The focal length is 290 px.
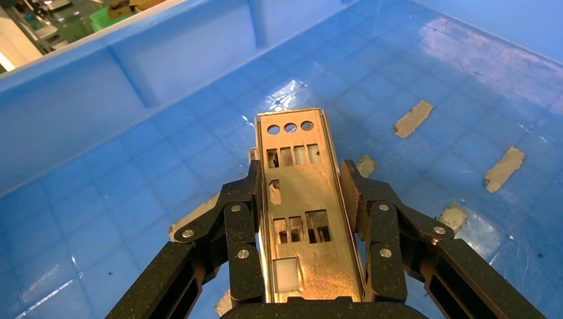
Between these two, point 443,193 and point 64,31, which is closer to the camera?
point 443,193

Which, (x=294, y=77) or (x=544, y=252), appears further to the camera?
(x=294, y=77)

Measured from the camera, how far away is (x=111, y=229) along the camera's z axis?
0.199 m

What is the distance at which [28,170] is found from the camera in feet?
0.723

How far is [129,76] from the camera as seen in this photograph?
22.5 cm

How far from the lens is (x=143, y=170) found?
0.737 ft

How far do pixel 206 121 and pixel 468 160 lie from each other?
0.208m

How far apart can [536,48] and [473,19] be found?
64 millimetres

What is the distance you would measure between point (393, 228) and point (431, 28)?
0.285 metres

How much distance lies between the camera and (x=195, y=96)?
26.7 centimetres

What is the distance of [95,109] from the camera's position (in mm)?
224

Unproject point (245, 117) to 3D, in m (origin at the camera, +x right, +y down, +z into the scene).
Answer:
(-0.031, -0.039, 0.249)

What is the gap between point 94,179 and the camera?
0.732ft

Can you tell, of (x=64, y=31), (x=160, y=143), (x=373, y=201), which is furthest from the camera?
(x=64, y=31)

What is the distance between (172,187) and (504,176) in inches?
9.35

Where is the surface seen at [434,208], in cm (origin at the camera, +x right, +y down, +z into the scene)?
(10.1, 3.0, 19.1)

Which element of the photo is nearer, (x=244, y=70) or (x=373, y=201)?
(x=373, y=201)

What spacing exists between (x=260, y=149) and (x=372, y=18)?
9.36 inches

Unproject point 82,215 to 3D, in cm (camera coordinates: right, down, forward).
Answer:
(-14.4, 3.8, 20.6)

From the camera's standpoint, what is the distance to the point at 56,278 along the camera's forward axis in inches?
7.19

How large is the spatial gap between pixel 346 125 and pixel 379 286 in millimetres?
169

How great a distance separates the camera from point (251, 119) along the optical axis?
0.808ft

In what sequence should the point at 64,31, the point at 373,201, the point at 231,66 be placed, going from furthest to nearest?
1. the point at 64,31
2. the point at 231,66
3. the point at 373,201
